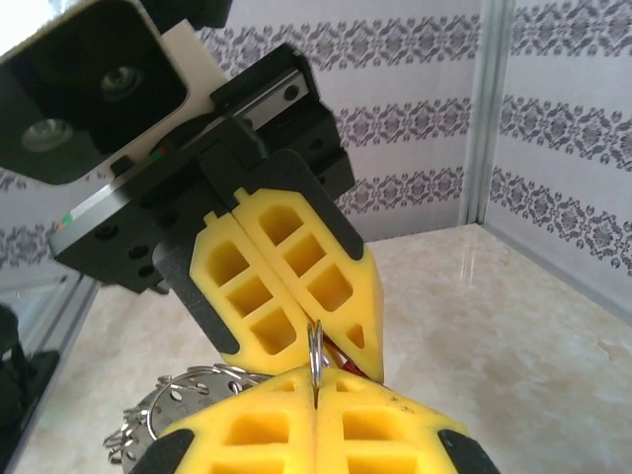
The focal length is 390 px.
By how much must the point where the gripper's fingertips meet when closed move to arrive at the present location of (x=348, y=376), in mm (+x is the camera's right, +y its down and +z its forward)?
(6, -6, -10)

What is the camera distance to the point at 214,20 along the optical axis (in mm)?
165

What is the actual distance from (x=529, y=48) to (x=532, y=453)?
0.599m

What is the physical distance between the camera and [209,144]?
4.70 inches

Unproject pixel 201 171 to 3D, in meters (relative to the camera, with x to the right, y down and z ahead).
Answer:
(-0.035, -0.022, 0.120)

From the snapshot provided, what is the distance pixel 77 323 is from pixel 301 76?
0.583 metres

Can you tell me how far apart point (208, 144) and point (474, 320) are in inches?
19.13

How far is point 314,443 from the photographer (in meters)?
0.060

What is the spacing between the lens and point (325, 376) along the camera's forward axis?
8.4 cm

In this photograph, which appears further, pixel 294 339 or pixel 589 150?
pixel 589 150

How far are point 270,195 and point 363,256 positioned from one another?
3.3cm

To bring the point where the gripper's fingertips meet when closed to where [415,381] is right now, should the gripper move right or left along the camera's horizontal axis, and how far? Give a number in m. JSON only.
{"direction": "right", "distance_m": 0.110}

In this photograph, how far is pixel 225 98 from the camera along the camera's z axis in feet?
0.431

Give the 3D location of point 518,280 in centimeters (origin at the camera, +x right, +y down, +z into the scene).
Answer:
(30.9, 6.1, 58.9)

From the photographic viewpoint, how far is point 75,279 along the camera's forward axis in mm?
676

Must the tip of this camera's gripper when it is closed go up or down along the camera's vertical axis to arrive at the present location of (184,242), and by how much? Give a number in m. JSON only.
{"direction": "up", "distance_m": 0.035}

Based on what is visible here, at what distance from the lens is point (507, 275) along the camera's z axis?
1.993 feet

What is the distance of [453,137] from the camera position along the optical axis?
2.475 ft

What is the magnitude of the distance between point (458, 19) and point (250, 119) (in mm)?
679

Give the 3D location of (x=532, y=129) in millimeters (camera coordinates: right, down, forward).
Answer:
(365, -188, 650)

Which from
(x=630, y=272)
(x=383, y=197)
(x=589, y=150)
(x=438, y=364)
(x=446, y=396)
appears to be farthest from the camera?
(x=383, y=197)

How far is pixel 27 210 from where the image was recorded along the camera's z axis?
0.627 metres

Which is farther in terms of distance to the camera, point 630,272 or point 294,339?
point 630,272

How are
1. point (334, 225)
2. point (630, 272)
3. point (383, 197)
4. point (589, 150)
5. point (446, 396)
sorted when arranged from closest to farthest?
1. point (334, 225)
2. point (446, 396)
3. point (630, 272)
4. point (589, 150)
5. point (383, 197)

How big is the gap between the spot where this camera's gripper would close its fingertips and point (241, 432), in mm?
28

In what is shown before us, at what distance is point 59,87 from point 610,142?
64.1 centimetres

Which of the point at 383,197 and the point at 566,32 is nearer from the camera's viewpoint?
the point at 566,32
